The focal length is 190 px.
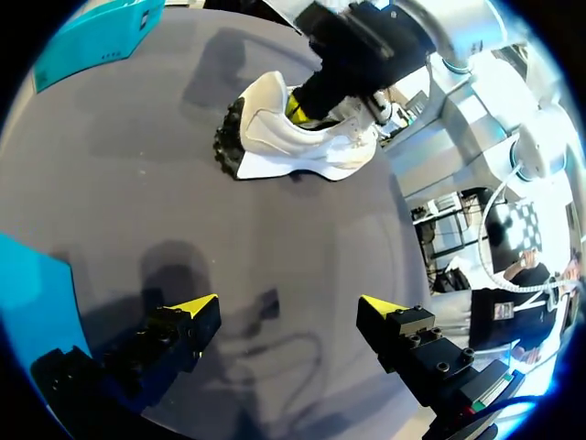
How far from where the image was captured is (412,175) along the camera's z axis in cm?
66.9

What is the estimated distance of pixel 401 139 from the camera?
71.7cm

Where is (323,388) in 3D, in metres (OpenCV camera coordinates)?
(0.043, 0.221, 0.188)

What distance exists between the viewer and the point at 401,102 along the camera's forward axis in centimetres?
211.5

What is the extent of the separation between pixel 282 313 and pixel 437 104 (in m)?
0.85

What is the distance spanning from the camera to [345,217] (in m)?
0.30

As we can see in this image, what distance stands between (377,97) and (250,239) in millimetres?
199

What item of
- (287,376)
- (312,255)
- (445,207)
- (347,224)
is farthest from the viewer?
(445,207)

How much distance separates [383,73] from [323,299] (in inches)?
10.08

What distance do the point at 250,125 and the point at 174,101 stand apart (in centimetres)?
16.6

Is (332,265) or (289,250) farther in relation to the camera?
(332,265)

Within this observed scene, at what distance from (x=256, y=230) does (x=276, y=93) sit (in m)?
0.15

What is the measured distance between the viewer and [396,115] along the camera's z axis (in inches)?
75.81

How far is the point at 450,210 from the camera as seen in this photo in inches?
67.77

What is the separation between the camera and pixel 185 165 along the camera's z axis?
194mm

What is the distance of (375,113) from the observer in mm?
146

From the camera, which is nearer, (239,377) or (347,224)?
(239,377)

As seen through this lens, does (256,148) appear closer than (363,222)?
Yes

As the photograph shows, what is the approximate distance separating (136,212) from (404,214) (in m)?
0.51

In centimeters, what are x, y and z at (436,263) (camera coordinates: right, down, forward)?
(195.9, 53.2, 204.4)

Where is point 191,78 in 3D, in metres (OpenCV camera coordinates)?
(-0.174, -0.255, 0.233)

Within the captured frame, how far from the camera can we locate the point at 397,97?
7.081ft

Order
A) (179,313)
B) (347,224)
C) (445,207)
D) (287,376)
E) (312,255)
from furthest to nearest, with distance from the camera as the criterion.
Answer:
(445,207), (347,224), (312,255), (287,376), (179,313)
